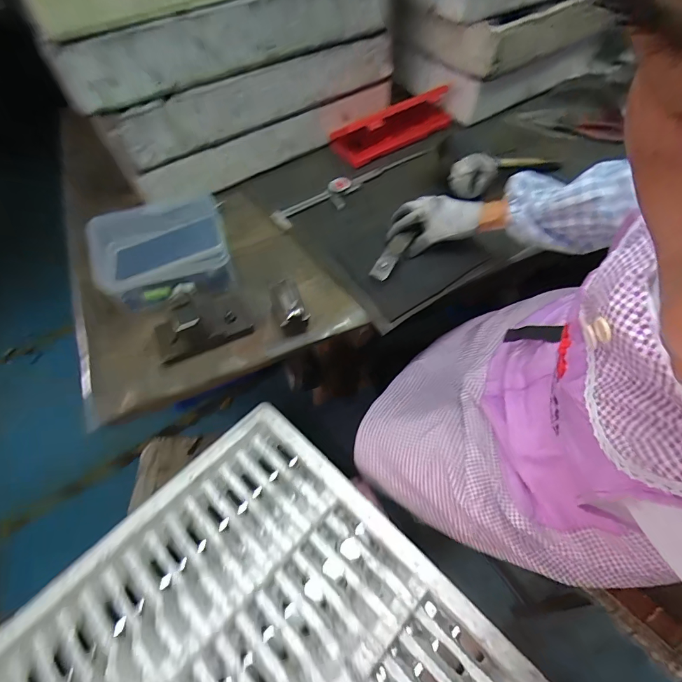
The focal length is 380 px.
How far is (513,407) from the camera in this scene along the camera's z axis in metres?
0.481

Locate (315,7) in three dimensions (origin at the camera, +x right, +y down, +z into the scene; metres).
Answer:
(-0.041, -0.548, 0.625)

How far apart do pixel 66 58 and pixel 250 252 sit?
0.338 meters

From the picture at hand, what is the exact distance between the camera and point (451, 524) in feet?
1.718

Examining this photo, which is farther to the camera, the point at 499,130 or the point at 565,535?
the point at 499,130

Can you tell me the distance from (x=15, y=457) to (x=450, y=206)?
53.13 inches

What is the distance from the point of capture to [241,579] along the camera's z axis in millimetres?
515

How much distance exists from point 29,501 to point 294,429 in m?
1.050

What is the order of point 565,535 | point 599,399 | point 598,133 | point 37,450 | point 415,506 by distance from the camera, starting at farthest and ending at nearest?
1. point 37,450
2. point 598,133
3. point 415,506
4. point 565,535
5. point 599,399

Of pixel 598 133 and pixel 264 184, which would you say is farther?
pixel 598 133

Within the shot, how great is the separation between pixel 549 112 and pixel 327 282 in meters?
0.732

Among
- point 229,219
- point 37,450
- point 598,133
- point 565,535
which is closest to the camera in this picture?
point 565,535

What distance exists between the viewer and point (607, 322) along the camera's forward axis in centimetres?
25.5

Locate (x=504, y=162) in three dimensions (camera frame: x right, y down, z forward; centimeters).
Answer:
(30.8, -33.7, 71.7)

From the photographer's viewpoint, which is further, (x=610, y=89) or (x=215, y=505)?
(x=610, y=89)

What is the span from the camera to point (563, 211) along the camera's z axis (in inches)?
19.38

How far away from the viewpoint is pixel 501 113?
87.9 cm

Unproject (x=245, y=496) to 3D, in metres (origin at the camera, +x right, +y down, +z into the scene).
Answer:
(-0.151, 0.245, 0.599)

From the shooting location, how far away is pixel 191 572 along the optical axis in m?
0.550

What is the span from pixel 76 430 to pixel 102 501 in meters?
0.239

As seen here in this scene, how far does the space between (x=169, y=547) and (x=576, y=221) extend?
730 millimetres

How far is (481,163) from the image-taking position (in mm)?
663

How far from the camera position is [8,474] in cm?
111.0
